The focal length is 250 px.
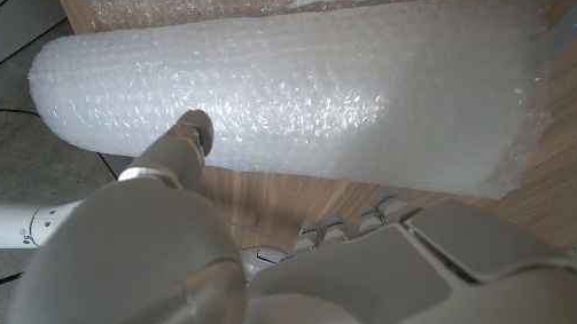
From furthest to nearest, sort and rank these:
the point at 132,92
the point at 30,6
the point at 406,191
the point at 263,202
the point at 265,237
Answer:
1. the point at 30,6
2. the point at 265,237
3. the point at 263,202
4. the point at 406,191
5. the point at 132,92

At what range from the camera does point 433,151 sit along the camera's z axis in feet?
0.527

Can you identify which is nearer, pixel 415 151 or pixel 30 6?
pixel 415 151

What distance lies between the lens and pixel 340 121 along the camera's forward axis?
0.171m

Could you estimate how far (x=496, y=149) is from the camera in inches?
5.81

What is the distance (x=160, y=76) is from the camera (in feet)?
0.685

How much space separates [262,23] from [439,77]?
0.129m

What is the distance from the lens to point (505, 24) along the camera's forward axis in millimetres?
147

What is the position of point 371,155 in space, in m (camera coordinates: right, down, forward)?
(0.057, -0.004, 0.176)

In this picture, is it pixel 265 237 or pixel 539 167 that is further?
pixel 265 237

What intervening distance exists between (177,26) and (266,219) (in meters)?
0.389

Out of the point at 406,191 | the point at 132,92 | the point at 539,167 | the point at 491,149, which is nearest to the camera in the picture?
the point at 491,149

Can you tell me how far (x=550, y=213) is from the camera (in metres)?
0.331

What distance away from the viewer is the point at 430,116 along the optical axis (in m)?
0.154

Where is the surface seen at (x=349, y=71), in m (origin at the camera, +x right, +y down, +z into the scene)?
(0.039, -0.052, 0.165)

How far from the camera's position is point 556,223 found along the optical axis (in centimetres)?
33.9

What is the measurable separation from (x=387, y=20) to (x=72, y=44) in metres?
0.287

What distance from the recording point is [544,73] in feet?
0.446

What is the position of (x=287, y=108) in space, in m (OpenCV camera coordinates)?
(-0.001, -0.034, 0.178)

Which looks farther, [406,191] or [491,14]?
[406,191]

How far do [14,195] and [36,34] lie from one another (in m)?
0.648

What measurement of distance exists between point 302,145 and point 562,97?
0.245 metres

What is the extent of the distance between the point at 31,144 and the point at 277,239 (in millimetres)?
915
